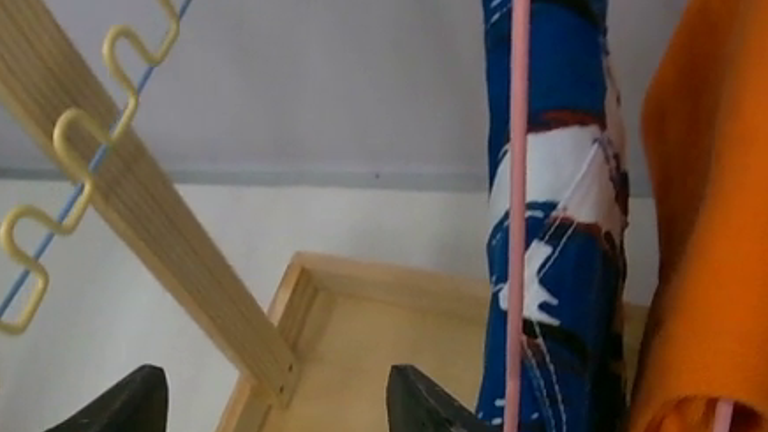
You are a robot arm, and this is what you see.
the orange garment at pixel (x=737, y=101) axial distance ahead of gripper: 12 centimetres
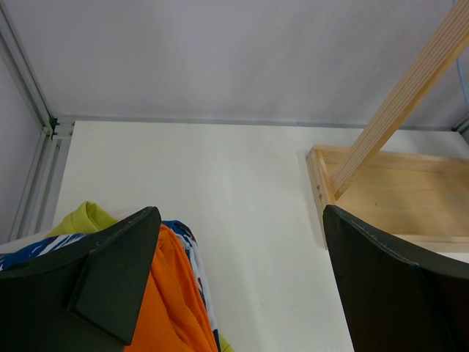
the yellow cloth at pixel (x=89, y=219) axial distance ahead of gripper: 10 centimetres
